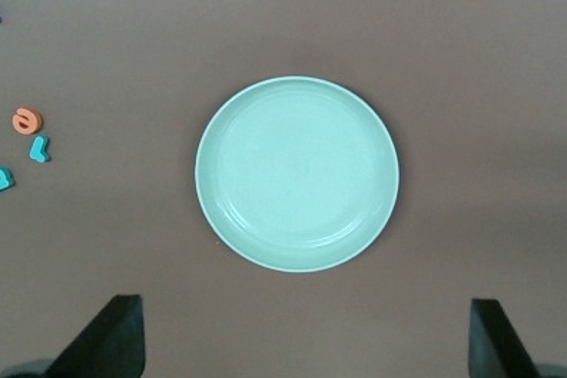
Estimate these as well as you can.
The Euclidean distance from the gripper fingertips to the green plate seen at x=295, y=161 is 39.5 centimeters.
